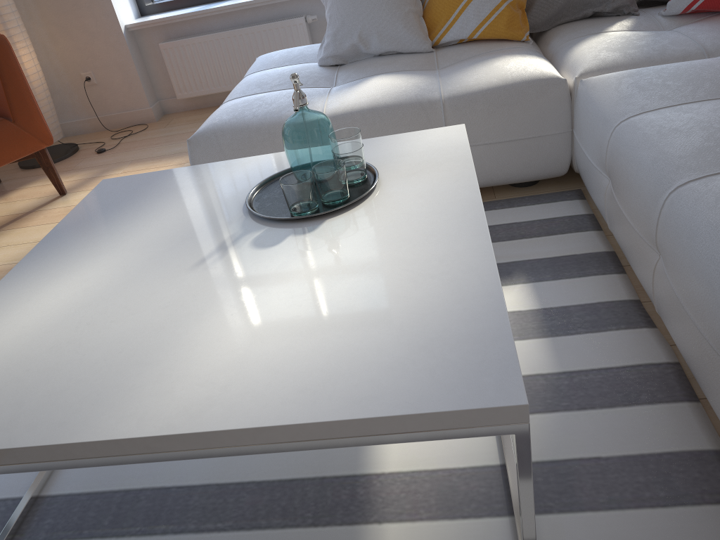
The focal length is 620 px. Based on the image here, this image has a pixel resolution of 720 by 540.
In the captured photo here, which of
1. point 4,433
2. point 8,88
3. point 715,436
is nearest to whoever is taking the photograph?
point 4,433

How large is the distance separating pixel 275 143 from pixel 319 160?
734 mm

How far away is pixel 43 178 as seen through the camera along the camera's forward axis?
3507mm

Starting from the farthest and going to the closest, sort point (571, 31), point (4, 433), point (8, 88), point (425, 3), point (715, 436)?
point (8, 88) > point (425, 3) > point (571, 31) > point (715, 436) > point (4, 433)

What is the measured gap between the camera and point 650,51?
6.67 feet

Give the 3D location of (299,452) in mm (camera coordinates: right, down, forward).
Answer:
(-136, 407, 1390)

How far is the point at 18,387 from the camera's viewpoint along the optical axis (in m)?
1.04

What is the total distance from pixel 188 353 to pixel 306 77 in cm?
179

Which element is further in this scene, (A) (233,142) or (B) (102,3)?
(B) (102,3)

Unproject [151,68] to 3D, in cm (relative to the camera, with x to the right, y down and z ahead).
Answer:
(-136, -132, 408)

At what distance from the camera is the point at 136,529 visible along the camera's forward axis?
4.24ft

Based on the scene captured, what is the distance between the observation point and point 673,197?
130 cm

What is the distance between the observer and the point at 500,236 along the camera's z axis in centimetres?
202

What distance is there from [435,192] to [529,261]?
61 cm

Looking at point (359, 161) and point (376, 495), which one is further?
point (359, 161)

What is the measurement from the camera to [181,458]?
2.96 feet

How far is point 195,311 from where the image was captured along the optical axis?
1148 millimetres

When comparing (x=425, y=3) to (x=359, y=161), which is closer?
(x=359, y=161)

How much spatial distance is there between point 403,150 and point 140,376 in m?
0.92

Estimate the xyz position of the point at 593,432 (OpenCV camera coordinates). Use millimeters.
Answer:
(483, 335, 1288)

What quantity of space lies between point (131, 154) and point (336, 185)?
101 inches

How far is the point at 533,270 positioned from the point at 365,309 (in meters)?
0.92

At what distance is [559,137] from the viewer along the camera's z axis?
2106 millimetres
